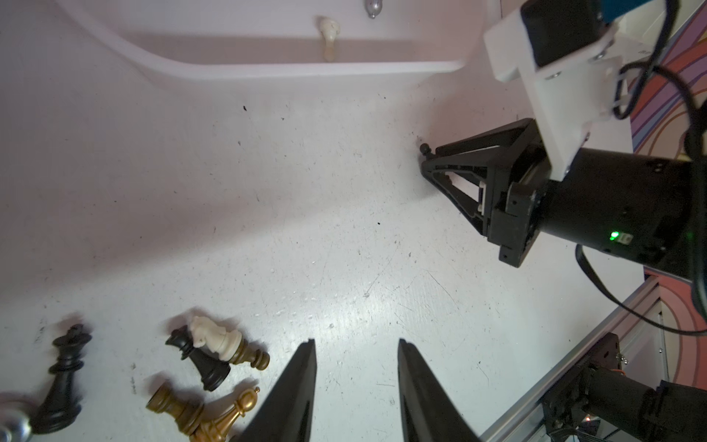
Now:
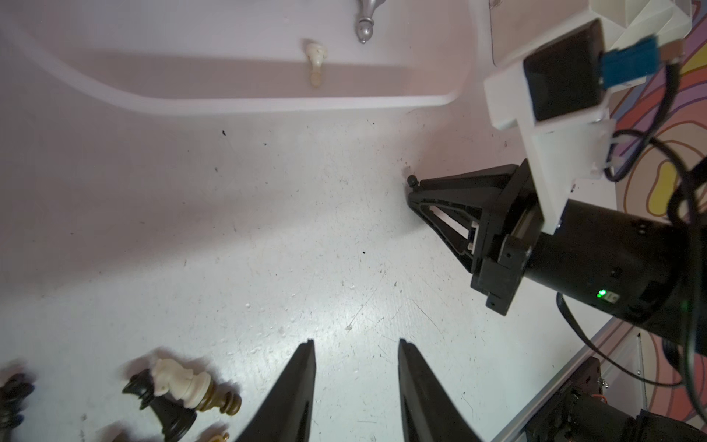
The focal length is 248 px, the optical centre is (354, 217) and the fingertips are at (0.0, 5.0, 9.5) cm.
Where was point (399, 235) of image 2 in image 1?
[412, 207]
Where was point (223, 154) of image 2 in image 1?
[245, 128]
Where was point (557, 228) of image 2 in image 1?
[566, 174]
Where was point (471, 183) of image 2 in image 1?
[483, 143]
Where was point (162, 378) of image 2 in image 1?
[200, 332]
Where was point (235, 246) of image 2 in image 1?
[259, 215]
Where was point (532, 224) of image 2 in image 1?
[539, 172]
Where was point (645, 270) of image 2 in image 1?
[659, 207]
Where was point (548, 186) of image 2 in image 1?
[553, 132]
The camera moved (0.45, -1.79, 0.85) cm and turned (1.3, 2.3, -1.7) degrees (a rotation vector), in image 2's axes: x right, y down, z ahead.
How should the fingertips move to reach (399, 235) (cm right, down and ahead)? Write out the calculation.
Same point in image 1: (412, 207)
Lens distortion: small, but non-square pixels can throw off triangulation
Estimated depth ≈ 23.0 cm
Right of the camera = (x − centre x) × depth / focal length = (399 − 354) × 23.0 / 248 = 4.2 cm
Down from the camera = (y − centre y) × depth / focal length = (235 − 217) × 23.0 / 248 = 1.7 cm
Offset = (right, down, depth) − fingertips = (4.2, 1.7, 23.0) − (0.0, 5.0, 9.5) = (4.2, -3.3, 13.5) cm
Between the fingers? no
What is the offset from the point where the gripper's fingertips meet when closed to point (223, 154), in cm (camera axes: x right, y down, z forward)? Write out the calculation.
Same point in image 1: (245, 128)
Lens distortion: small, but non-square pixels can throw off triangulation
Estimated depth ≈ 16.3 cm
Right of the camera ≈ -8.6 cm
Down from the camera ≈ -3.9 cm
Offset = (right, down, depth) − fingertips = (-8.6, -3.9, 16.3) − (0.0, 5.0, 9.5) = (-8.6, -8.9, 6.8) cm
Between the fingers? no
